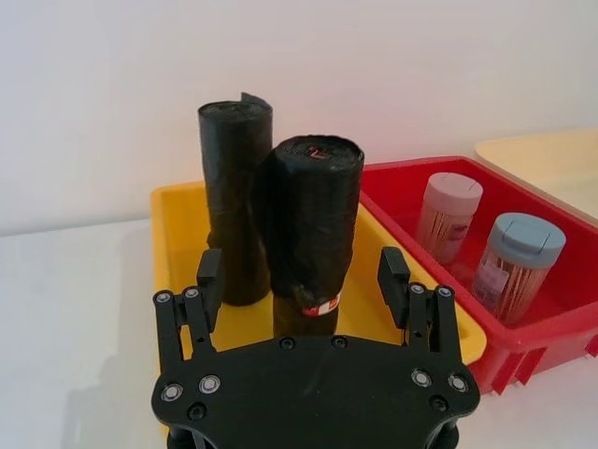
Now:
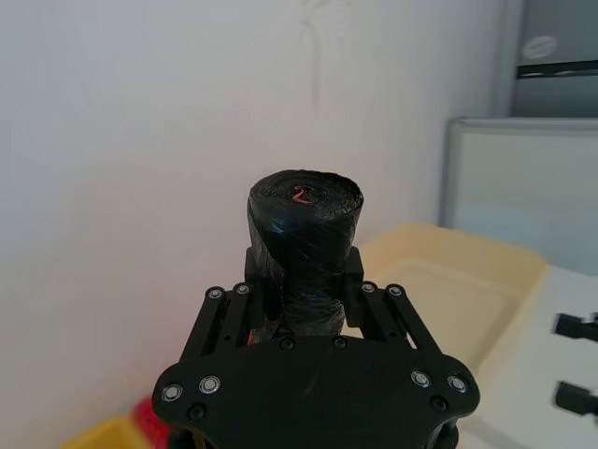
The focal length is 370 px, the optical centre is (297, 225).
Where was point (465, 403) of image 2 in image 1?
on the gripper
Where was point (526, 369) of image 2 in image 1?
out of view
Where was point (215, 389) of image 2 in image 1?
on the gripper
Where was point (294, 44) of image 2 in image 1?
out of view
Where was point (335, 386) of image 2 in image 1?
on the gripper
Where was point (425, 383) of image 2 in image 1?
on the gripper
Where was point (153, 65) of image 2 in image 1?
out of view
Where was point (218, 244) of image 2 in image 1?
[403, 53]
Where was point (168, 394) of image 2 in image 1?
on the gripper
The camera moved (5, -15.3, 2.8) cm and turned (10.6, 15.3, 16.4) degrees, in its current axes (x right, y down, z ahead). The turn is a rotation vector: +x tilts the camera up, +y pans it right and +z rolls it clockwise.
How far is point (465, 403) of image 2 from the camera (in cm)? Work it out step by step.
Same point in image 1: it moves with the camera, so can't triangulate
Depth ≈ 10.1 cm
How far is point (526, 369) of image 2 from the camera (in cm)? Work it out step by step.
Same point in image 1: out of view, so can't triangulate
Depth ≈ 46.6 cm
